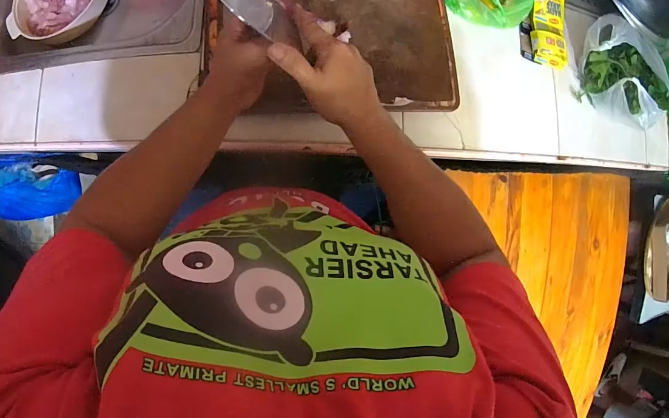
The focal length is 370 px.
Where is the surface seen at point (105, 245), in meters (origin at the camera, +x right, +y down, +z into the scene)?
(-0.181, 0.032, 0.256)

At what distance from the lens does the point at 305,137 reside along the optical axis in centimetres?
53.3

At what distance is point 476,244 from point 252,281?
238mm

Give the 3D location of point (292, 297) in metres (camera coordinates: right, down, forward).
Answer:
(-0.025, 0.056, 0.229)

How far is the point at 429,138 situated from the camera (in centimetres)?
54.8

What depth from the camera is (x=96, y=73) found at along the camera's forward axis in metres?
0.48

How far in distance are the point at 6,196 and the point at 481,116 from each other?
1.10 metres

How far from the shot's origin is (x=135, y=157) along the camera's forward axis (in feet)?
0.99

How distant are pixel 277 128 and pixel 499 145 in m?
0.36

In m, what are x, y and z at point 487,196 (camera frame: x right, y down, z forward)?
(0.310, -0.021, 0.708)

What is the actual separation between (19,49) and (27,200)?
0.40m

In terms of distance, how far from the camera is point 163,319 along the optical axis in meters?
0.18

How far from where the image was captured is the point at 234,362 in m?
0.18

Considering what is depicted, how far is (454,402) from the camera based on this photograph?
0.18 metres

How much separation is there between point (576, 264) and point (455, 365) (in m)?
0.75

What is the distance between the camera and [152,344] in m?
0.16

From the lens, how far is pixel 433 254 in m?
0.35
